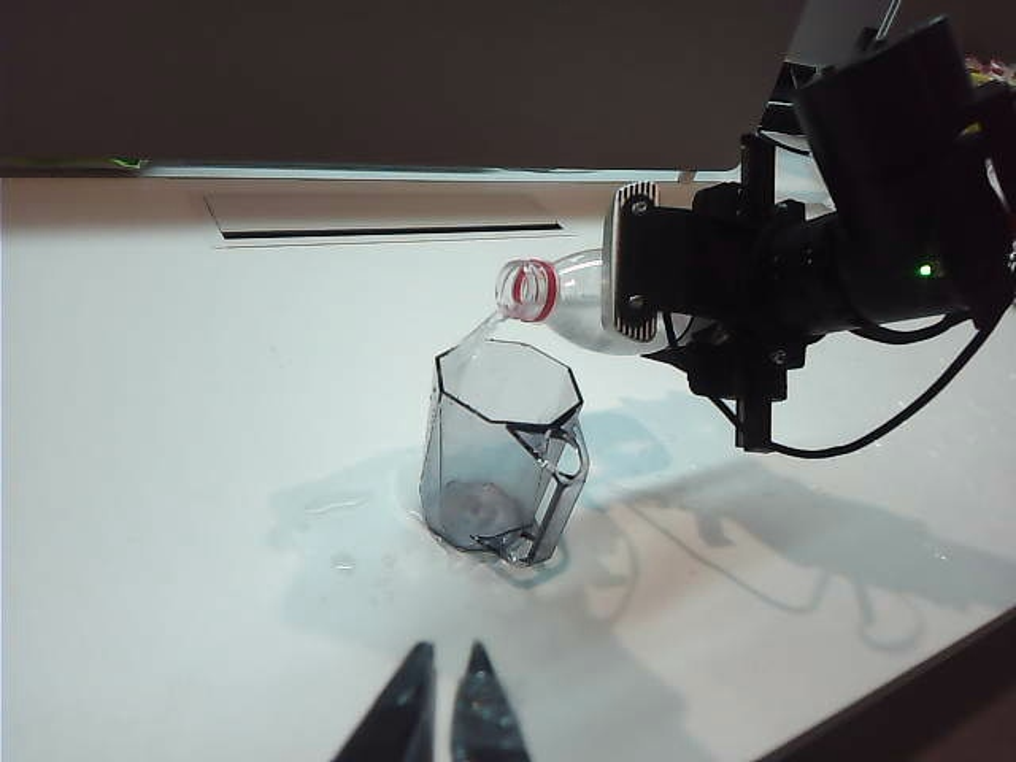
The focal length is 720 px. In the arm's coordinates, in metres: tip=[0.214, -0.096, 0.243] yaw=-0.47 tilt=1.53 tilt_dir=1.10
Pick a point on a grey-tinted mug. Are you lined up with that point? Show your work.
Grey-tinted mug: pixel (496, 453)
Going straight down, the gripper lands: below the picture
Error right in the picture ≈ 0.018 m
Error up in the picture ≈ 0.230 m
Picture right, in the arm's axes = (cos(yaw), sin(yaw)) = (cos(-0.47), sin(-0.47)) = (0.892, -0.453)
Picture up, in the arm's axes = (-sin(yaw), cos(yaw)) = (0.453, 0.892)
Move = error right · picture right + error up · picture up = 0.018 · (0.892, -0.453) + 0.230 · (0.453, 0.892) = (0.120, 0.197) m
Target = tip + move = (0.214, -0.096) + (0.120, 0.197) = (0.334, 0.101) m
Length of the move = √(0.120² + 0.197²) = 0.231 m
Lined up (within 0.02 m)? 0.231 ≥ 0.02, so no
